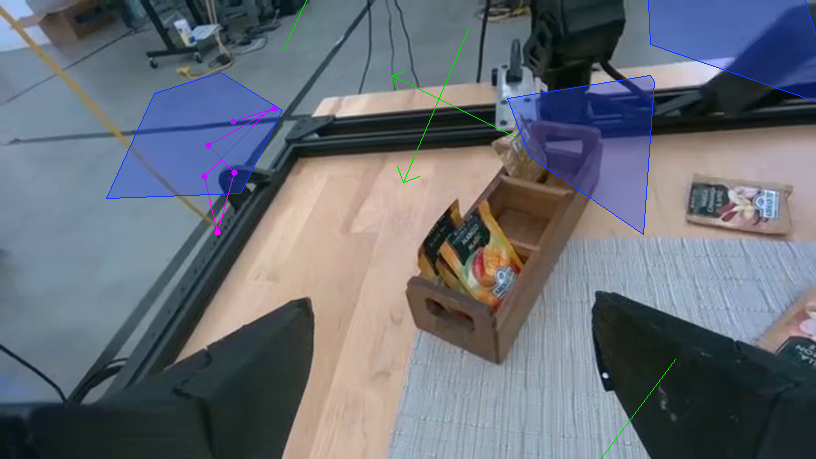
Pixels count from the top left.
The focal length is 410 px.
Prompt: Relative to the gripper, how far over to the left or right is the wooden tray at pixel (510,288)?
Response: 6.2 cm to the right

